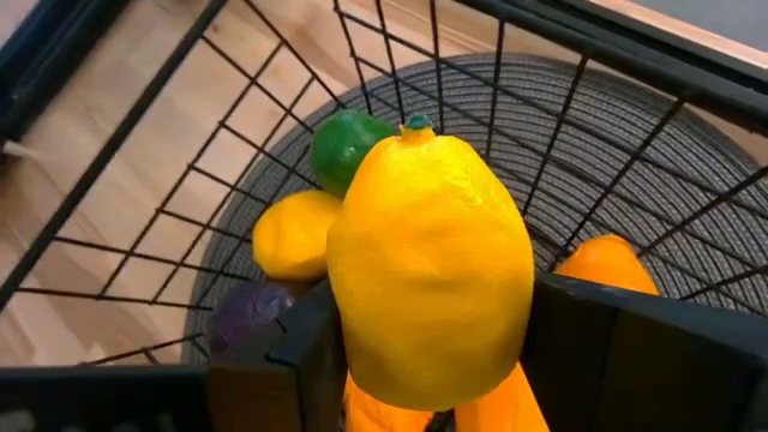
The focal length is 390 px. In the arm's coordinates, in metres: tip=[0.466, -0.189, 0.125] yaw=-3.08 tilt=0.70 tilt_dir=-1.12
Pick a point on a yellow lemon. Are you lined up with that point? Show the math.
Yellow lemon: pixel (433, 276)
Going straight down, the gripper lands at: (428, 282)
Gap right in the picture ≈ 0.008 m
Gap up in the picture ≈ -0.002 m
Picture right, in the arm's axes = (cos(yaw), sin(yaw)) = (cos(-3.08), sin(-3.08)) = (-0.998, -0.062)
Picture up, in the arm's axes = (-sin(yaw), cos(yaw)) = (0.062, -0.998)
Move = gap right × picture right + gap up × picture up = 0.008 × (-0.998, -0.062) + (-0.002) × (0.062, -0.998) = (-0.008, 0.002) m
New position = tip + move = (0.466, -0.189) + (-0.008, 0.002) = (0.458, -0.187) m
Distance to move = √((-0.008)² + 0.002²) = 0.008 m
Lined up (within 0.02 m)? 0.008 < 0.02, so yes
